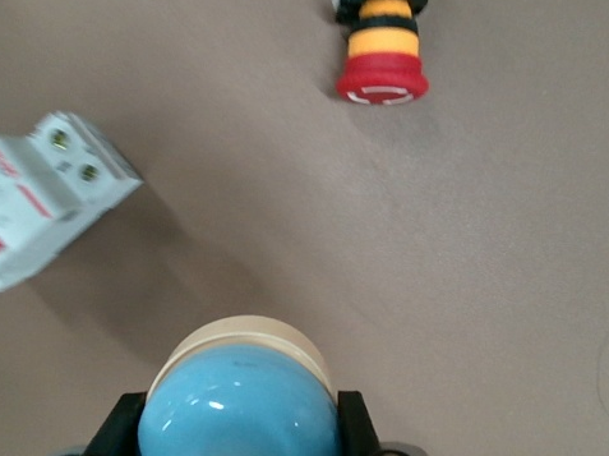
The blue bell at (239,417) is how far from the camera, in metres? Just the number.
0.119

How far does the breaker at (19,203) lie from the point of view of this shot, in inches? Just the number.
6.6

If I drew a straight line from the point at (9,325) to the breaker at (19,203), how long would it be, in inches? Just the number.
4.0

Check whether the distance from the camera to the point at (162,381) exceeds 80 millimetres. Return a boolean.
true

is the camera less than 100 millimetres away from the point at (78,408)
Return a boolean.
false

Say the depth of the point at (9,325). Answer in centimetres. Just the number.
23.7

